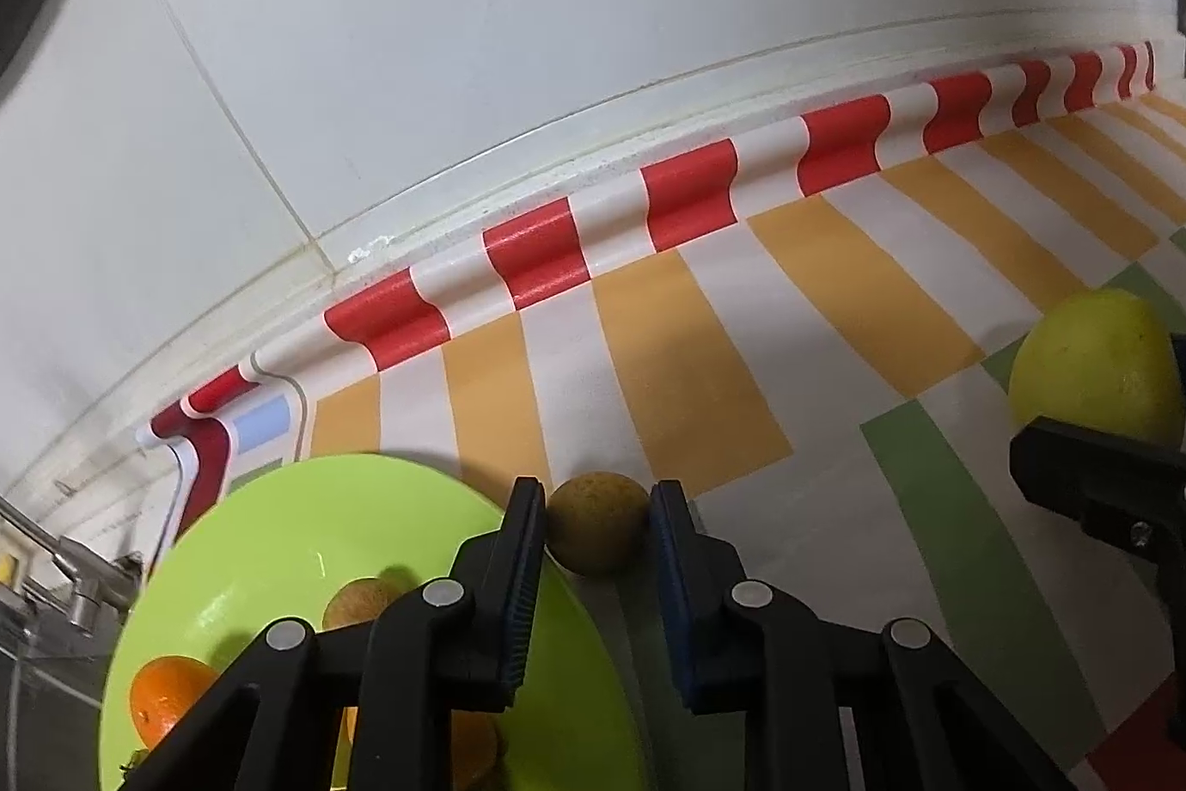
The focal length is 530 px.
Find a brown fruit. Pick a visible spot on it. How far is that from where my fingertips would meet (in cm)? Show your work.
Where the fingertips would meet: at (595, 499), depth ≈ 13.1 cm
Brown fruit: at (599, 524), depth ≈ 12.1 cm
Forward = object depth - fingertip depth = 12.1 - 13.1 = -1.0 cm
Right of the fingertips ≈ 0.1 cm
Down from the fingertips ≈ 0.4 cm
Straight-line distance = √(forward² + right² + down²) = √((-1.0)² + 0.1² + 0.4²) = 1.1 cm
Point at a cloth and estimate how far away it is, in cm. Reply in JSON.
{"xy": [689, 380], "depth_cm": 16.8}
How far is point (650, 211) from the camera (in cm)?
20.2
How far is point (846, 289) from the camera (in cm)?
17.1
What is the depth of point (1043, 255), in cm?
14.7
